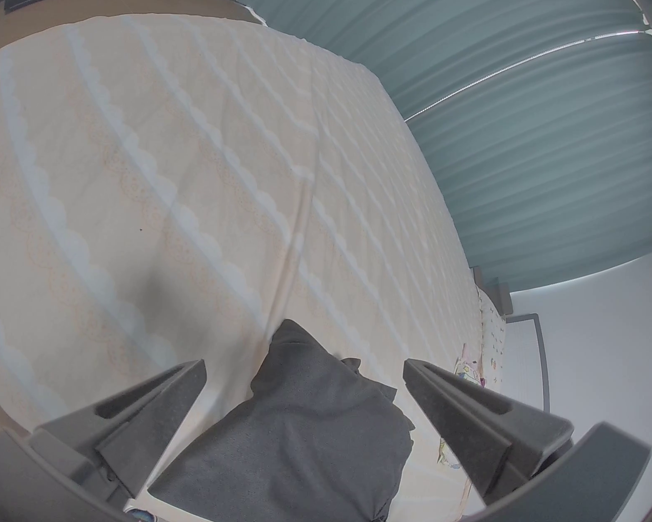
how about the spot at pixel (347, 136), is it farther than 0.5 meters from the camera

no

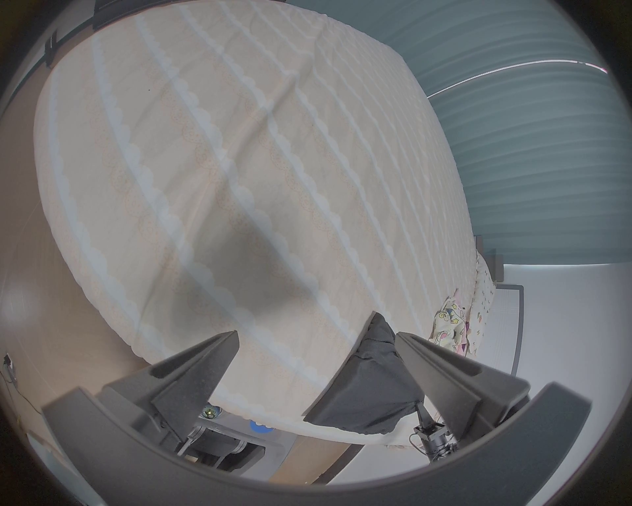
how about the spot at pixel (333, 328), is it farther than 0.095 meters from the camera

yes

